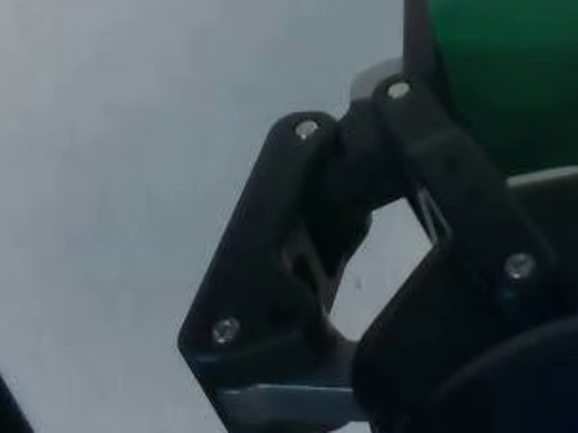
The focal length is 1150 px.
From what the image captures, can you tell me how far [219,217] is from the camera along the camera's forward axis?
1.557 feet

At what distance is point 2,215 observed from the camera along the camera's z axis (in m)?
0.49

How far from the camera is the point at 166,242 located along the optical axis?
1.601 feet

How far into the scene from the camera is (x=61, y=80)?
443 mm

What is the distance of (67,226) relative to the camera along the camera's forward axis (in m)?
0.49

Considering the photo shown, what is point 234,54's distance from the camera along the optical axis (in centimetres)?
42.3

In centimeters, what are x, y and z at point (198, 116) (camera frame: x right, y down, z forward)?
(-3.4, -3.8, 44.3)

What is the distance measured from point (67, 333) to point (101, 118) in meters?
0.12

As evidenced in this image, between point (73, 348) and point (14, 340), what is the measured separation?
2.7cm

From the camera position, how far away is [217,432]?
561 millimetres

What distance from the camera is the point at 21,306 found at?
1.723ft

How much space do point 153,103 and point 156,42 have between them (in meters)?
0.03

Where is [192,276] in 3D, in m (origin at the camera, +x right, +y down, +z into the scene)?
(-0.040, 0.025, 0.498)

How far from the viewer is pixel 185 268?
49.6 centimetres

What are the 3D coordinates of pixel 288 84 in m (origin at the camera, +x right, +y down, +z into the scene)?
(-0.001, -0.049, 0.427)
